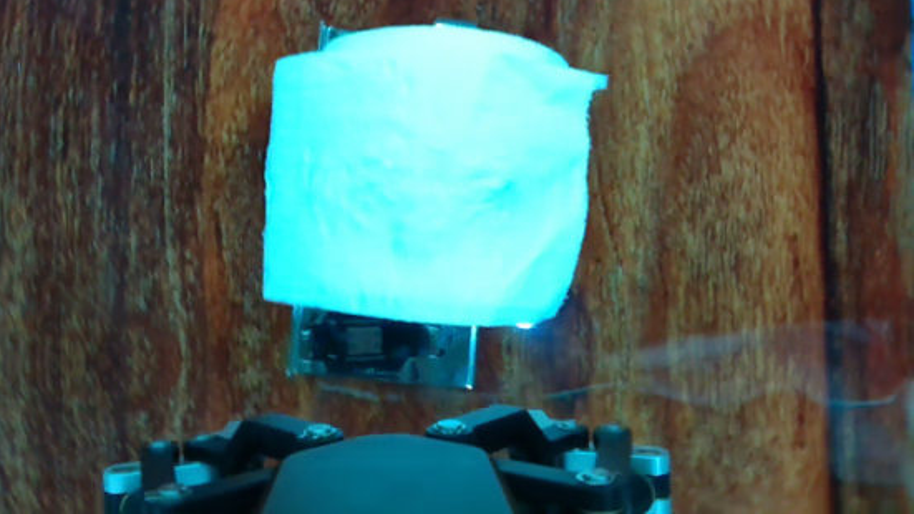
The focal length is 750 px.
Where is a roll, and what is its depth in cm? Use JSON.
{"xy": [425, 174], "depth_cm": 28.8}
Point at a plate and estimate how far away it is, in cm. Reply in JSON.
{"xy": [325, 352], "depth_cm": 38.9}
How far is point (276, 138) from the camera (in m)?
0.33
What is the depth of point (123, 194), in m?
0.38
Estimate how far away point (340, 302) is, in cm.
29.9
